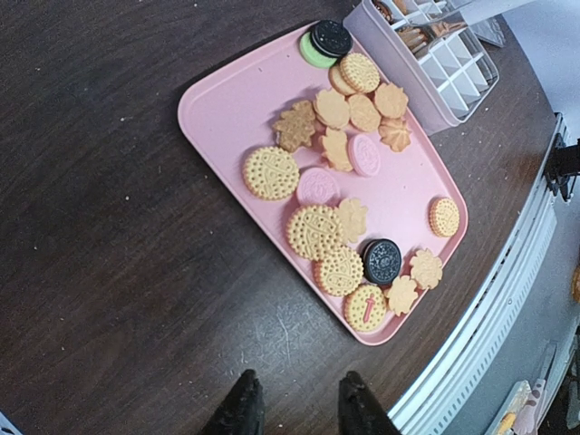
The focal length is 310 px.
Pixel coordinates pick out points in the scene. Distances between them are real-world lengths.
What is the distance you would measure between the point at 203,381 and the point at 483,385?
0.42 metres

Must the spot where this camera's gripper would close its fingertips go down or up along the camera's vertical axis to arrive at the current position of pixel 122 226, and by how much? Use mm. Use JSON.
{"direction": "up", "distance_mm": 54}

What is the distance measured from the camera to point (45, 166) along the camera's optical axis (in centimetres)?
19.1

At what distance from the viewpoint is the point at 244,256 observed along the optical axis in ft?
0.83

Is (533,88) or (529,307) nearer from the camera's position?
(529,307)

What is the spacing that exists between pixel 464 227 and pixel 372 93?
0.651 ft

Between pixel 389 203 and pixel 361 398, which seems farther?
pixel 389 203

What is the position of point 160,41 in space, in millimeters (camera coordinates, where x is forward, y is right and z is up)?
(231, -129, 174)

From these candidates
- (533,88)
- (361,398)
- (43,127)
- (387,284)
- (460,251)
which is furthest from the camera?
(533,88)

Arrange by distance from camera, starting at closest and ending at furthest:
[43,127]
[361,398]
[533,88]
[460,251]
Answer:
[361,398] < [43,127] < [460,251] < [533,88]

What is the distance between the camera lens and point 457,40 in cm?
32.4

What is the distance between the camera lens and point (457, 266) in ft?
1.17

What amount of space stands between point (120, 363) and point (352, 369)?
22.2cm

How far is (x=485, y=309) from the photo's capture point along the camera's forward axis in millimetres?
380

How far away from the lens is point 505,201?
0.41 meters

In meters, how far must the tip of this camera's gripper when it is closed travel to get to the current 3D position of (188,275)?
0.17

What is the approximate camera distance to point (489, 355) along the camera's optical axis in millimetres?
384

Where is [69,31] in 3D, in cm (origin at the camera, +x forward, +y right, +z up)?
(19.4, -21.9, 18.8)

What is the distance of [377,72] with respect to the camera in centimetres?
29.9

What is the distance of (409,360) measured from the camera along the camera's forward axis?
31.9 centimetres

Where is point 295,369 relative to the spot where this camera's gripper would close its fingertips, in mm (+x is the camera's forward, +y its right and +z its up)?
(173, -3, -81)

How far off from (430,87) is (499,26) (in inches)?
19.15

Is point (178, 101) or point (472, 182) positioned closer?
point (178, 101)

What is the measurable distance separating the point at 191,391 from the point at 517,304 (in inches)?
19.79

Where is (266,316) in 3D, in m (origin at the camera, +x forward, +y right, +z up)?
(0.259, -0.027, -0.078)

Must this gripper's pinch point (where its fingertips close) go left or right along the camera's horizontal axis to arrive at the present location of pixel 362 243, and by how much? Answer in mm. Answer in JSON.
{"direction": "right", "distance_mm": 63}

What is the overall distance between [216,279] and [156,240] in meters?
0.06
